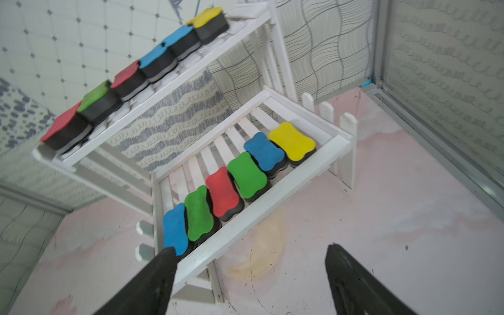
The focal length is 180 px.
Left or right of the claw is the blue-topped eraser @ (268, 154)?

With respect to the fingers, the blue-topped eraser @ (268, 154) is located on the right.

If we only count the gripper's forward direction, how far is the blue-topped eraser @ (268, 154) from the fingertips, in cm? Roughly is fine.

Along where the gripper points, the separation between its tips and the blue-topped eraser @ (268, 154) is 16 cm.

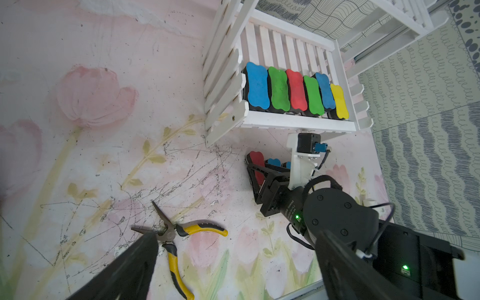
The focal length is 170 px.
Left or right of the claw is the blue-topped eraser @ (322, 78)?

With respect to the fingers, the blue-topped eraser @ (322, 78) is located on the right.

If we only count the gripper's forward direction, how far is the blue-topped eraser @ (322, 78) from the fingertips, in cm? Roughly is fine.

Along where the gripper points, the separation between its tips and the blue-topped eraser @ (322, 78) is 29 cm.

